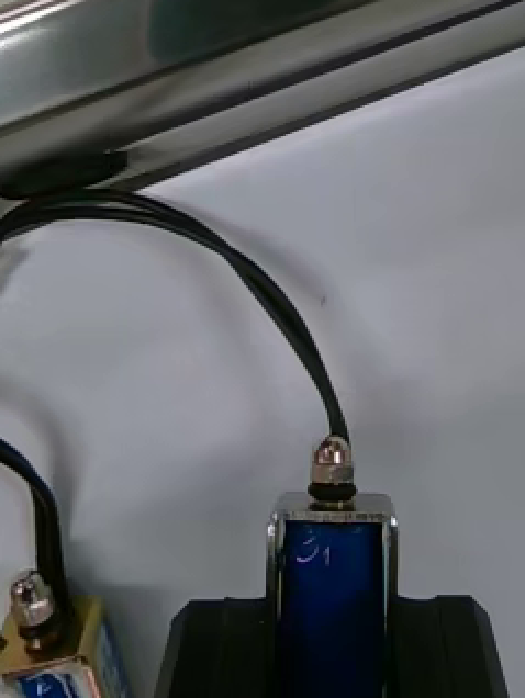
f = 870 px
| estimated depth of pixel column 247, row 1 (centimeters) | 8.7 |
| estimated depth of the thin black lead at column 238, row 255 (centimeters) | 12.4 |
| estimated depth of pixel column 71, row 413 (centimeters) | 13.2 |
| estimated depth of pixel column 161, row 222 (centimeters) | 12.2 |
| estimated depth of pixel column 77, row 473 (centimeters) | 13.5 |
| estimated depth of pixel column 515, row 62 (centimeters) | 11.7 |
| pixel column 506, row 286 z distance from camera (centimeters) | 12.7 |
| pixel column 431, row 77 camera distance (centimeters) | 11.8 |
